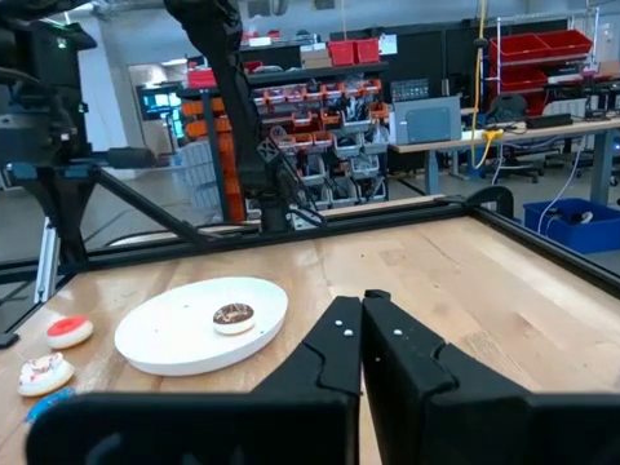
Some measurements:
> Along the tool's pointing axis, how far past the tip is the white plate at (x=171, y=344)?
291 millimetres
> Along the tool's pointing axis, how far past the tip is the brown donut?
323 millimetres
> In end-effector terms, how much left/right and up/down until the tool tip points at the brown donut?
left: 104 millimetres and down: 198 millimetres
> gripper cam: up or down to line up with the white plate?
down
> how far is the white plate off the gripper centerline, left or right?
left: 173 millimetres
